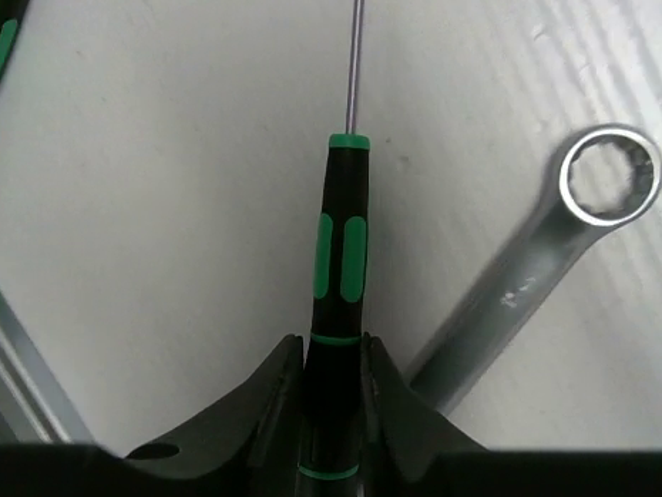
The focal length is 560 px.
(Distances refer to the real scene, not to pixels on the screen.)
Please compute the straight-line distance between point (88,265) and point (615,430). A rough figure will do. Write numbers in words. Answer: Sixteen centimetres
Distance of point (88,265) from the lens? A rough figure will do. Write numbers in words. Answer: Seventeen centimetres
Camera distance of point (51,69)? A rough figure will do. Write numbers in words. Answer: Sixteen centimetres
How far into the scene is point (644,413), counting from the camera? A rough figure will do. Write numbers in words. Answer: Fourteen centimetres
Measure how far point (13,237) and point (51,69) are from each other. A rough figure will do. Write numbers in words. Answer: Five centimetres
Need depth of point (22,268) from the camera. A rough figure will do. Write numbers in words. Answer: Eighteen centimetres
distance from camera to point (13,237)? A rough figure will do. Write numbers in words. Answer: Eighteen centimetres
